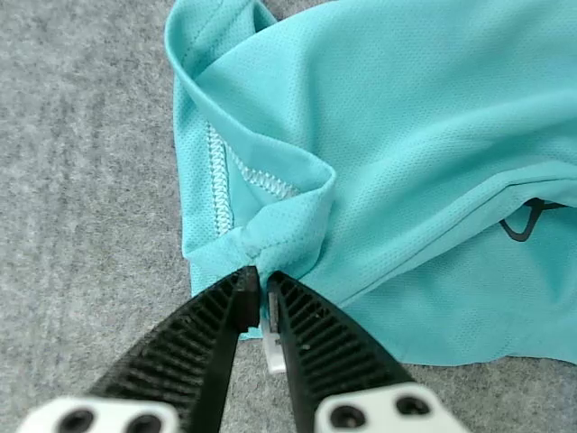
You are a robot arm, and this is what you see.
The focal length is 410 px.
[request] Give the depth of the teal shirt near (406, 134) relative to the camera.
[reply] 15.4 centimetres
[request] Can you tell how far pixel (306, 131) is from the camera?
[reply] 15.2 centimetres
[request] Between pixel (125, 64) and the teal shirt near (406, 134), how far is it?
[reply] 11.5 centimetres
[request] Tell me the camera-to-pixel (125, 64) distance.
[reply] 16.8 centimetres
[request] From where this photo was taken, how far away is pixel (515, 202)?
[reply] 15.4 centimetres
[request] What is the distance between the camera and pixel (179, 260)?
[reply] 17.7 centimetres
